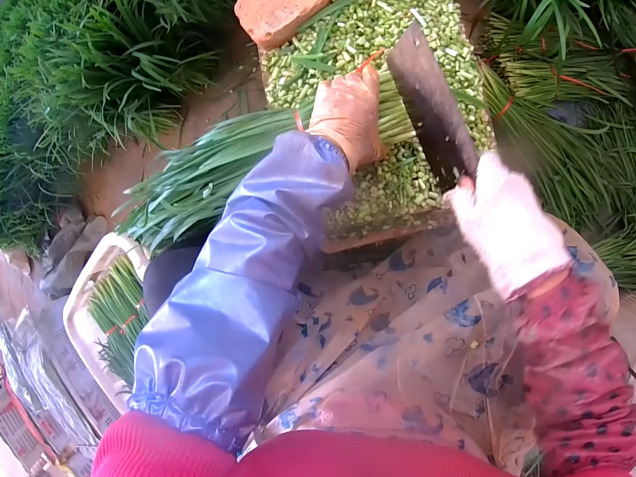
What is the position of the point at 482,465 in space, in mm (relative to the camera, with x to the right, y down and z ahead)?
(134, 201, 190)

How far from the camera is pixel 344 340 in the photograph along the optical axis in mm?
442

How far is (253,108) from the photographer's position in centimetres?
73.9

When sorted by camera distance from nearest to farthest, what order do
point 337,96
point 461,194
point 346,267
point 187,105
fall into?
1. point 461,194
2. point 337,96
3. point 346,267
4. point 187,105

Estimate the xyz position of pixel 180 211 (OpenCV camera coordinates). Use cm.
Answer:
(-19.0, -3.9, 39.8)

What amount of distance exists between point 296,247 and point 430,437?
24.0 centimetres

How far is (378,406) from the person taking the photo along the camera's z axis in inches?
11.55

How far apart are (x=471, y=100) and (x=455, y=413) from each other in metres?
0.414

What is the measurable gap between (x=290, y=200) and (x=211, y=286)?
0.097 meters

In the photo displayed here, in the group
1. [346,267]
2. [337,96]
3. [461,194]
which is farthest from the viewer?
[346,267]

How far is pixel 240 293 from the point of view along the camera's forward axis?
239mm

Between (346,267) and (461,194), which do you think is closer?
(461,194)

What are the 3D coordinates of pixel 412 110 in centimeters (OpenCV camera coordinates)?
(10.9, -15.8, 34.6)

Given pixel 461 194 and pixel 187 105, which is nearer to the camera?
pixel 461 194

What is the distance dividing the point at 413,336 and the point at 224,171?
318 mm

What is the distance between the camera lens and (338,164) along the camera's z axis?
280mm

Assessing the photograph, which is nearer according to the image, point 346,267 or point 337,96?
point 337,96

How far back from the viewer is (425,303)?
37.9 centimetres

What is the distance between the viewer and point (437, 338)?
1.135 feet

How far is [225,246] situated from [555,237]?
0.287 meters

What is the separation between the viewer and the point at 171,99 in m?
0.762

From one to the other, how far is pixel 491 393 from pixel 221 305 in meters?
0.307

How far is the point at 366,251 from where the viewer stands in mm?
732
